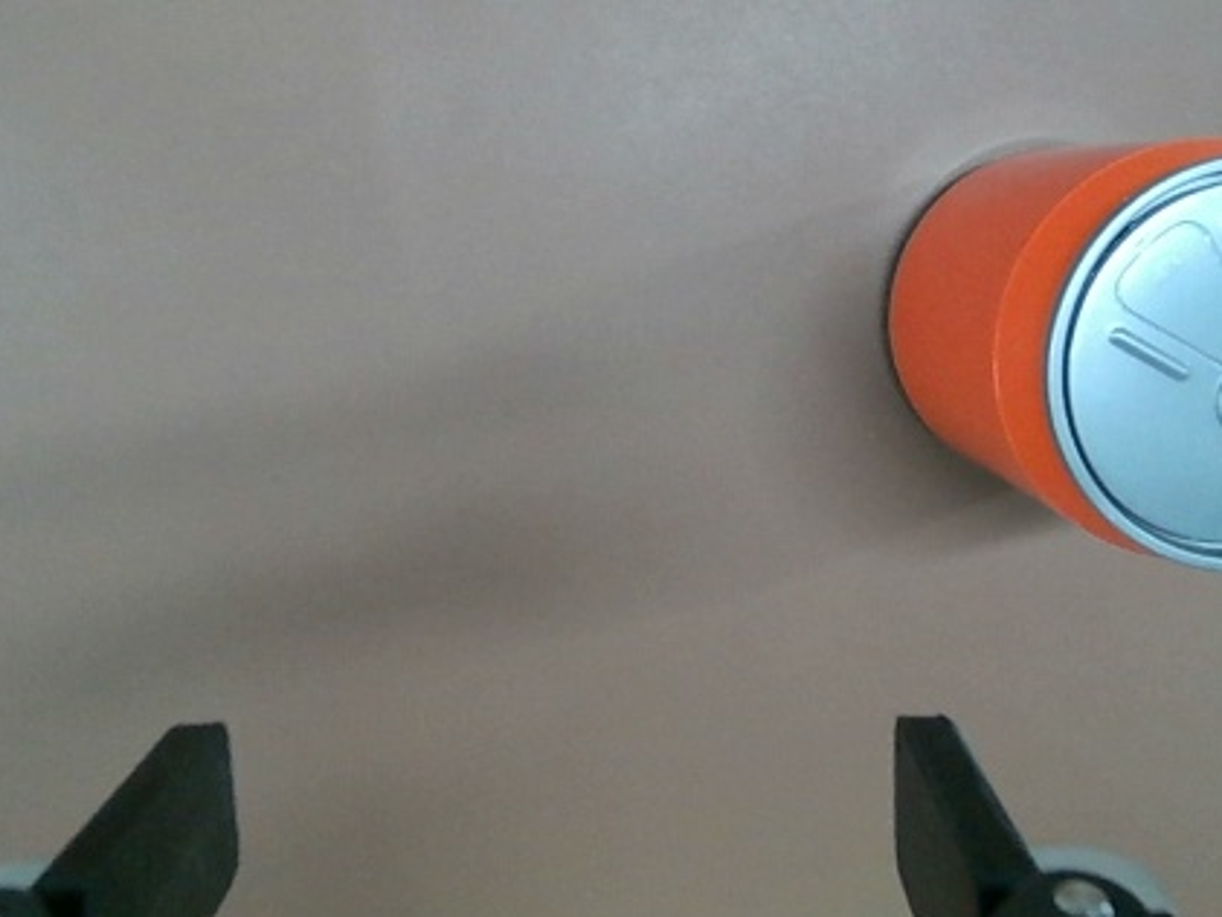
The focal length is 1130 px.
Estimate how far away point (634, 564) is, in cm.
64.6
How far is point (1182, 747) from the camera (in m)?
0.68
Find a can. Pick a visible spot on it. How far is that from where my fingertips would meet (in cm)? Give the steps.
Where the fingertips would meet: at (566, 735), depth ≈ 16.4 cm
Can: at (1191, 338), depth ≈ 43.8 cm
Ahead = object depth - fingertip depth = 43.8 - 16.4 = 27.4 cm
Right of the fingertips ≈ 22.7 cm
Down from the fingertips ≈ -5.5 cm
Total distance = √(ahead² + right² + down²) = √(27.4² + 22.7² + (-5.5)²) = 36.0 cm
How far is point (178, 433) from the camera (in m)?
0.62
